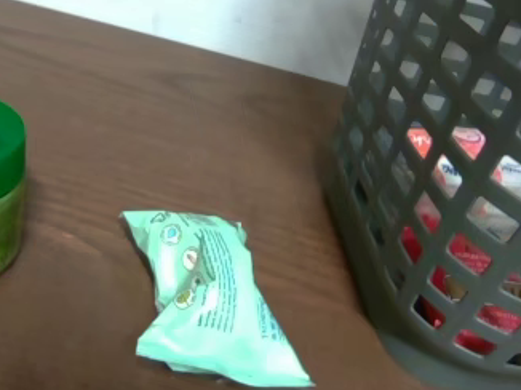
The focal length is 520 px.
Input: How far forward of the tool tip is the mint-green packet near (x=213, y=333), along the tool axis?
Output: 10.9 cm.
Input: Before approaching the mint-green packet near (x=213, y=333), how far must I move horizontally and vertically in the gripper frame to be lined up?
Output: Right 0.9 cm, down 10.7 cm.
